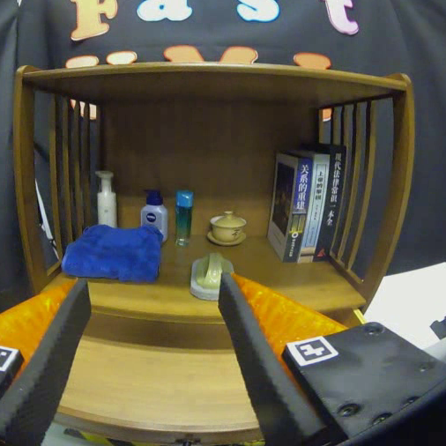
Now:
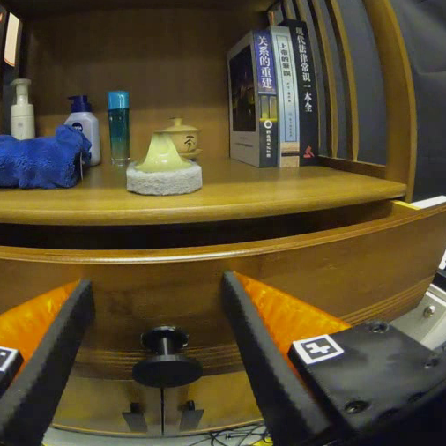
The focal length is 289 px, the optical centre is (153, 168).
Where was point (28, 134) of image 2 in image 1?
[112, 219]
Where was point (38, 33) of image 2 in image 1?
[113, 117]
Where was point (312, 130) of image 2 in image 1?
[328, 236]
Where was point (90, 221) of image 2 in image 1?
[169, 318]
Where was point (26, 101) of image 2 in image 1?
[110, 191]
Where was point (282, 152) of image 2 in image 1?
[301, 253]
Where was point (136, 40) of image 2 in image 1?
[202, 136]
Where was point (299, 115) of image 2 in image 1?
[320, 228]
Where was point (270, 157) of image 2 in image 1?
[291, 256]
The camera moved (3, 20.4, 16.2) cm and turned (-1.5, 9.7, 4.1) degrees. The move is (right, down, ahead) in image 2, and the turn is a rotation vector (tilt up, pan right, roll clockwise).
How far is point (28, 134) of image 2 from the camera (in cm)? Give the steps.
Same point in image 1: (112, 219)
Lens distortion: too large to triangulate
Depth ~ 51.7 cm
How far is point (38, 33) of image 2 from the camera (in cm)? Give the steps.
Same point in image 1: (113, 117)
Lens distortion: too large to triangulate
Depth ~ 56.1 cm
